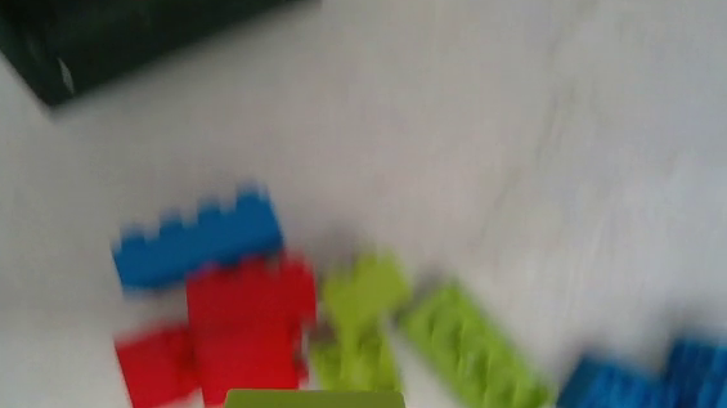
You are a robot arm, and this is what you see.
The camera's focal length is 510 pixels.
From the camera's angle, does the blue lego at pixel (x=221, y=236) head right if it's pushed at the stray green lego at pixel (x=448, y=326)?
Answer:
yes
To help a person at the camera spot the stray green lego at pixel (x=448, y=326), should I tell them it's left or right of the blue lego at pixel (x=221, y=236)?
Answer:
right
